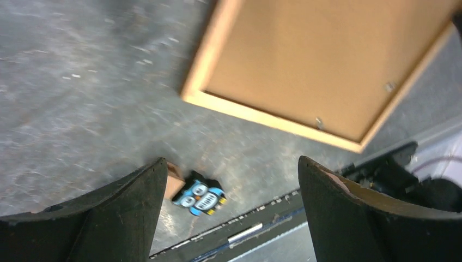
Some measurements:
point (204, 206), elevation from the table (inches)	0.7
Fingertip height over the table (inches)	5.0
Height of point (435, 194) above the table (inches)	4.5
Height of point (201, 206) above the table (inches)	0.7
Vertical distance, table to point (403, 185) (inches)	2.7
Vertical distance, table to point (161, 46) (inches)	0.0
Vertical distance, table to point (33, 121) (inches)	0.0
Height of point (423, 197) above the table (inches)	4.3
